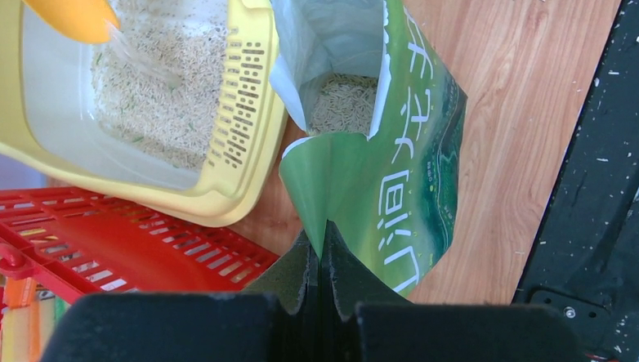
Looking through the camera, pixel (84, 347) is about 30 millimeters away.
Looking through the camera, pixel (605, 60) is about 313 millimeters away.
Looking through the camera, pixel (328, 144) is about 124 millimeters away.
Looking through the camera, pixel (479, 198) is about 369 millimeters away.
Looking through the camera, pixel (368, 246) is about 183 millimeters away.
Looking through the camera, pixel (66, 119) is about 495 millimeters away.
